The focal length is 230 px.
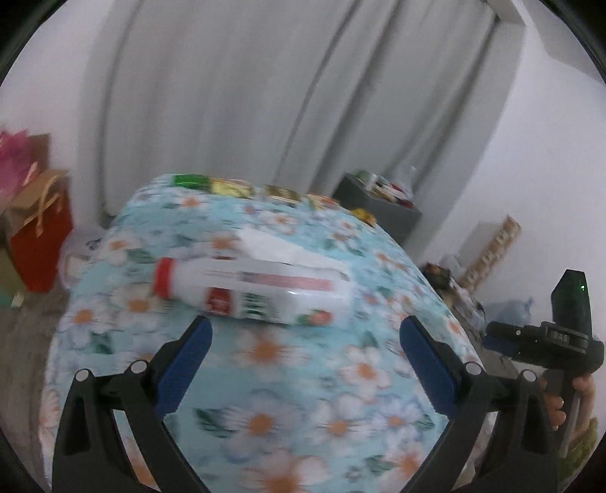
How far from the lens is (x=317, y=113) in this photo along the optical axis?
1001 mm

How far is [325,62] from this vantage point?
831 mm

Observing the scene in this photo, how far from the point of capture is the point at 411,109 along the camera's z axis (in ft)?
3.865

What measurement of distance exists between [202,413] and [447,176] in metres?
1.800

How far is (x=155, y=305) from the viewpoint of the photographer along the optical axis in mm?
190

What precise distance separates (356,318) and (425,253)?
154.1 centimetres

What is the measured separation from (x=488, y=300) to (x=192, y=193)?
2.049m

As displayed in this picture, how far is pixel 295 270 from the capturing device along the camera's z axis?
0.231 metres

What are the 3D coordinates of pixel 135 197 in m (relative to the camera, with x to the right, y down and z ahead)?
(-0.299, -0.100, 0.332)

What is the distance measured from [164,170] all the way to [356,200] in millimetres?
1029

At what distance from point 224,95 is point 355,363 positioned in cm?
107.8

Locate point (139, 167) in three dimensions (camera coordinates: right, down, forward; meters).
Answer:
(-0.775, -0.408, 0.867)

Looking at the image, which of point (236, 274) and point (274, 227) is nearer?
point (236, 274)

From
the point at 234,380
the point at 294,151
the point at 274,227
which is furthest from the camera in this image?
the point at 294,151

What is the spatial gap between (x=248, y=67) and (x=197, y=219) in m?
0.867

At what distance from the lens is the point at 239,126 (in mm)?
936

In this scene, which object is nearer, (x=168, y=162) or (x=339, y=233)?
(x=339, y=233)

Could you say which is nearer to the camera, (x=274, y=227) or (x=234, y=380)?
(x=234, y=380)

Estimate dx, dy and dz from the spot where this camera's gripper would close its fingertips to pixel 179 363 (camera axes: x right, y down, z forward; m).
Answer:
(-0.046, 0.007, -0.058)

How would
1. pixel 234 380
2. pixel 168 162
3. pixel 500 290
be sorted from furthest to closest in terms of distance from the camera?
1. pixel 500 290
2. pixel 168 162
3. pixel 234 380

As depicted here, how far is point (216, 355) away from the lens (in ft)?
0.611

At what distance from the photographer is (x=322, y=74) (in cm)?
86.6

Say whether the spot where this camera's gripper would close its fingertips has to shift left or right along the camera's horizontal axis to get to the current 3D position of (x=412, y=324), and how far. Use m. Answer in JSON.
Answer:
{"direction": "right", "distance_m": 0.052}

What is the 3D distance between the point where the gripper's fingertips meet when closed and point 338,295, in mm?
109

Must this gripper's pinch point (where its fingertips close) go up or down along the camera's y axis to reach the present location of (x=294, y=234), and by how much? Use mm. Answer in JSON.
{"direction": "up", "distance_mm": 67}

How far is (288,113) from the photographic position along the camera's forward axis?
0.965 metres

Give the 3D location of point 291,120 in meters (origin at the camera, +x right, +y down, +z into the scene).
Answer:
(-0.051, -0.638, 0.992)
